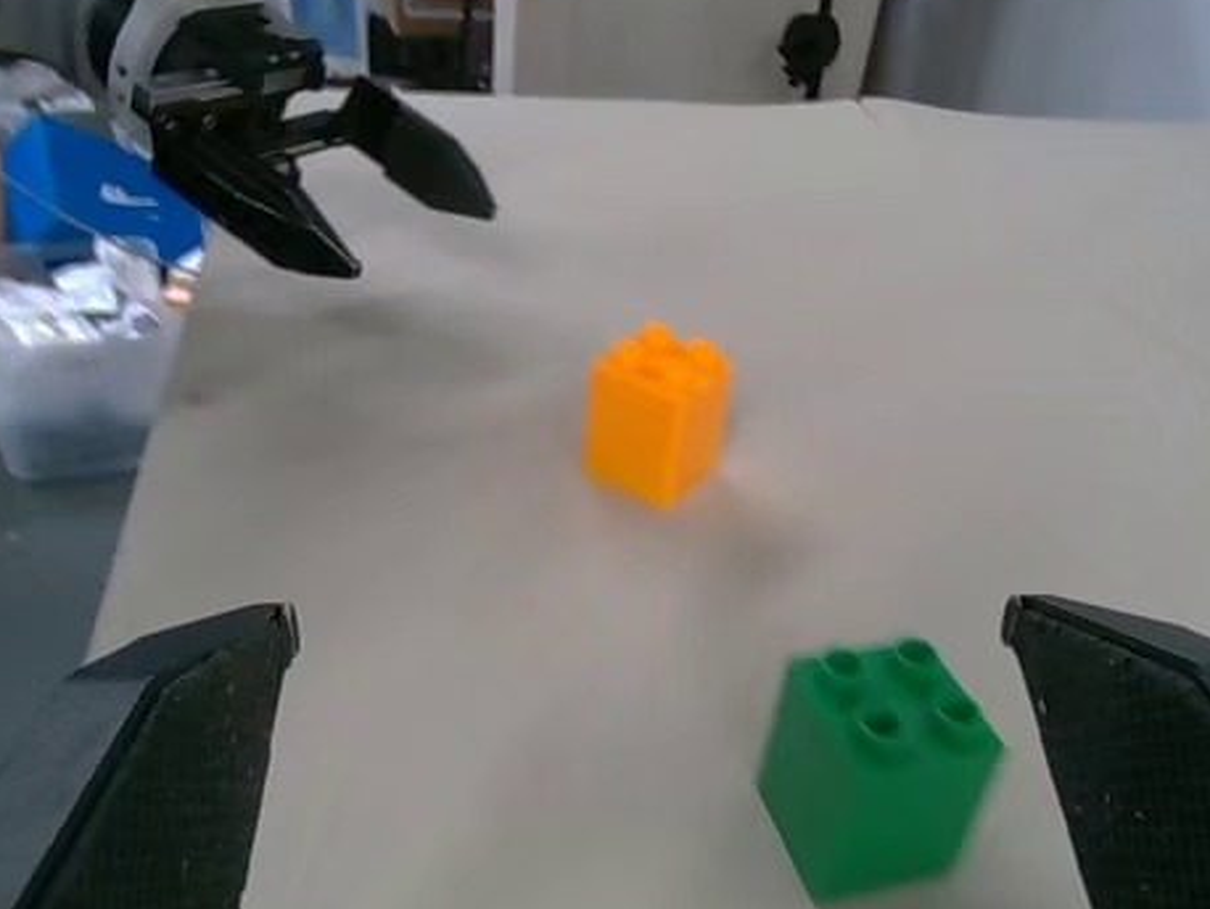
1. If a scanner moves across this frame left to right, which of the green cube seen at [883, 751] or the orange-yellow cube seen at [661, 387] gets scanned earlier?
The orange-yellow cube.
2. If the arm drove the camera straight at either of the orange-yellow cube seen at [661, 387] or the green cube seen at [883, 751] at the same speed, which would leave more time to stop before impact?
The orange-yellow cube.
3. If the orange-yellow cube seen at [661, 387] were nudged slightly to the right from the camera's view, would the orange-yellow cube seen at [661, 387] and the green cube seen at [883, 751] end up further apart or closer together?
Closer together.
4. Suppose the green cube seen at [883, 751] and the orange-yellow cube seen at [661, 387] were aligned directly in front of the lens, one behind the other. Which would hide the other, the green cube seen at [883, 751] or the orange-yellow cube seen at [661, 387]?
The green cube.
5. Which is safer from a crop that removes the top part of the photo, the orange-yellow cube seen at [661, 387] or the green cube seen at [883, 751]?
The green cube.
